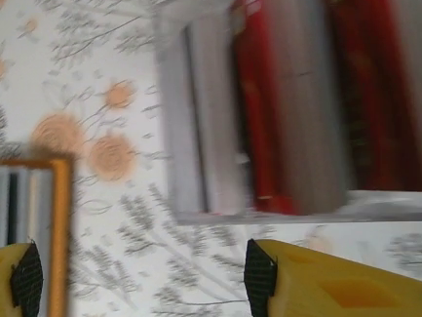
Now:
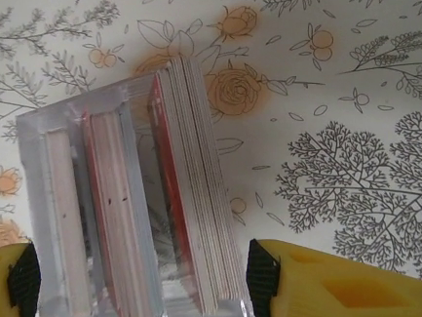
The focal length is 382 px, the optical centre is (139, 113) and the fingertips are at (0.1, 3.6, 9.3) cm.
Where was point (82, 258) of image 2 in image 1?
[232, 152]
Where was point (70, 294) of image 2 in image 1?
[217, 189]
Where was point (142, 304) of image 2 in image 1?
[322, 192]
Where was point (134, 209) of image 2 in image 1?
[317, 84]
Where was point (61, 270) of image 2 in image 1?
[207, 164]
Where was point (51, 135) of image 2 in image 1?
[201, 20]
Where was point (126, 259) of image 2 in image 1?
[303, 143]
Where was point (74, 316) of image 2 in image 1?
[221, 213]
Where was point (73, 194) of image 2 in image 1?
[225, 82]
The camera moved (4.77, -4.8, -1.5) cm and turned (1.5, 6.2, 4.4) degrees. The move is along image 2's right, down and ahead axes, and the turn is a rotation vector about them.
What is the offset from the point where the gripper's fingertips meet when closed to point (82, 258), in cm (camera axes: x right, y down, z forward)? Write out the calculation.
Same point in image 1: (232, 152)
Lens distortion: small
Corrected for the turn = (232, 152) rotated by (-1.5, -6.2, -4.4) degrees = (192, 156)
Disparity in x = 192 - 82 = 110 px
Pixels from centre = 192 - 139 = 53 px
Depth = (focal length × move right - pixels from centre × move ahead) / disparity = (382 × 4.77 - 53 × (-1.5)) / 110 = (1822.14 - (-79.5)) / 110 = 1901.64 / 110 = 17.3 cm
Right of the camera = (x - centre x) × depth / focal length = (82 - 139) × 17.3 / 382 = -2.6 cm
Down from the camera = (y - centre y) × depth / focal length = (258 - 113) × 17.3 / 382 = 6.6 cm
From the fingertips = (right, down, depth) - fingertips = (-2.6, 6.6, 17.3) - (0.1, 3.6, 9.3) = (-2.7, 3.0, 8.0) cm
If I closed now, would that point be between the fingertips? no
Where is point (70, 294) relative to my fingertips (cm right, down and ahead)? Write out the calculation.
Same point in image 1: (217, 189)
Lens distortion: small
Corrected for the turn = (217, 189) rotated by (-1.5, -6.2, -4.4) degrees = (181, 194)
Disparity in x = 181 - 70 = 111 px
Pixels from centre = 181 - 139 = 42 px
Depth = (focal length × move right - pixels from centre × move ahead) / disparity = (382 × 4.77 - 42 × (-1.5)) / 111 = (1822.14 - (-63)) / 111 = 1885.14 / 111 = 17.0 cm
Right of the camera = (x - centre x) × depth / focal length = (70 - 139) × 17.0 / 382 = -3.1 cm
Down from the camera = (y - centre y) × depth / focal length = (294 - 113) × 17.0 / 382 = 8.1 cm
From the fingertips = (right, down, depth) - fingertips = (-3.1, 8.1, 17.0) - (0.1, 3.6, 9.3) = (-3.2, 4.5, 7.7) cm
If I closed now, would that point be between the fingertips? no
